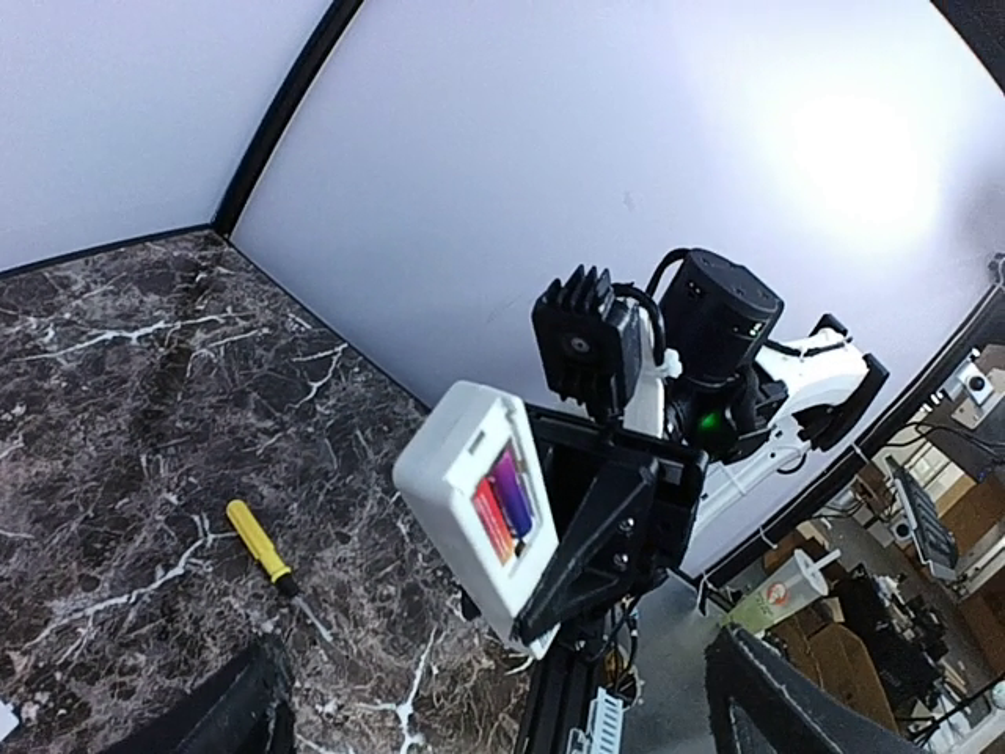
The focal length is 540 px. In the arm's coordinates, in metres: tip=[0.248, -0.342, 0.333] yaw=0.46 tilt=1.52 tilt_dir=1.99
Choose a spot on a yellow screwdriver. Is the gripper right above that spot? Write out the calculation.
Yellow screwdriver: pixel (256, 541)
Spot straight below the gripper: below the image
Gap right in the image ≈ -0.034 m
Gap up in the image ≈ 0.244 m
Image right, in the arm's axes = (cos(yaw), sin(yaw)) = (cos(0.46), sin(0.46)) = (0.896, 0.444)
Image up, in the arm's axes = (-sin(yaw), cos(yaw)) = (-0.444, 0.896)
Move = gap right × image right + gap up × image up = -0.034 × (0.896, 0.444) + 0.244 × (-0.444, 0.896) = (-0.139, 0.204) m
New position = tip + move = (0.248, -0.342) + (-0.139, 0.204) = (0.109, -0.138) m
Length of the move = √((-0.139)² + 0.204²) = 0.247 m
Lined up (within 0.02 m)? 0.247 ≥ 0.02, so no
